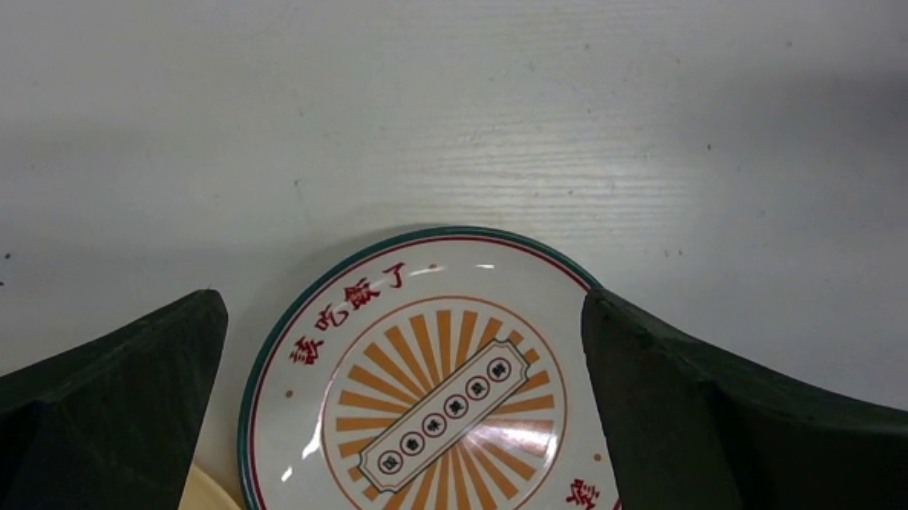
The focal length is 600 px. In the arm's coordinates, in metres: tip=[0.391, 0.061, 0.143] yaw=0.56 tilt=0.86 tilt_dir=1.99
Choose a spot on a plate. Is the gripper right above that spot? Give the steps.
Plate: at (423, 457)
Where the gripper would land: (367, 263)
Offset right in the picture: about 0.027 m
Offset up in the picture: about -0.097 m
Picture right, in the arm's axes = (cos(yaw), sin(yaw)) = (cos(0.56), sin(0.56)) = (0.847, 0.531)
Picture up, in the arm's axes = (-sin(yaw), cos(yaw)) = (-0.531, 0.847)
Move = offset right * picture right + offset up * picture up = 0.027 * (0.847, 0.531) + (-0.097) * (-0.531, 0.847) = (0.074, -0.068) m
Target = tip + move = (0.391, 0.061) + (0.074, -0.068) = (0.465, -0.007) m
Length of the move = sqrt(0.074^2 + (-0.068)^2) = 0.100 m
Lined up (within 0.02 m)? 0.100 >= 0.02, so no
